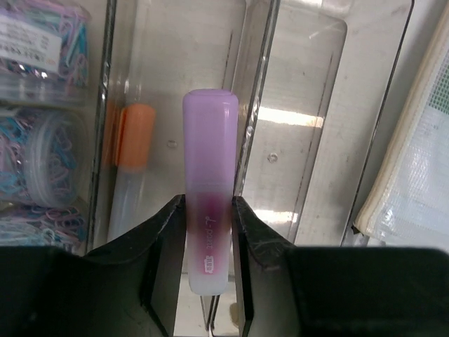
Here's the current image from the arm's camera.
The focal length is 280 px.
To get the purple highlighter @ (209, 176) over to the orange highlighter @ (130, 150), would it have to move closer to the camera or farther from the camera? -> Farther.
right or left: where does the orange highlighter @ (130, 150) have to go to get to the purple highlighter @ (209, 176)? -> Right.
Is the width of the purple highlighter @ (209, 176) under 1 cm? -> No.
